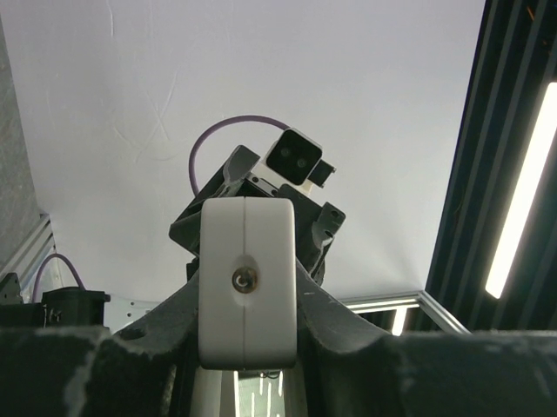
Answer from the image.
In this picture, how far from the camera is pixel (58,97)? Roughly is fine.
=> 0.66 m.
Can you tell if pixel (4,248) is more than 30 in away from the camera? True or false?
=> False.
